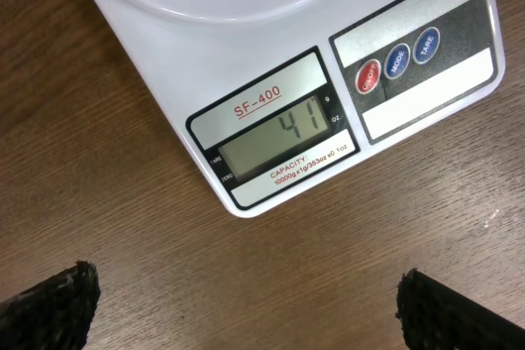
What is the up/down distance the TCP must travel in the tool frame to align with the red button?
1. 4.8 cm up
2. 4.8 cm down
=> 1. 4.8 cm up
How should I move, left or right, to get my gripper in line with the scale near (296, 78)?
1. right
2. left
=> 1. right
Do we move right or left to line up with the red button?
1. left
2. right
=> 2. right
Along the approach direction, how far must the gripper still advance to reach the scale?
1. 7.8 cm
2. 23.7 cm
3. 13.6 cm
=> 1. 7.8 cm
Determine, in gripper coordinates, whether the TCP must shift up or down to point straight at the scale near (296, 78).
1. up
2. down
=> 1. up
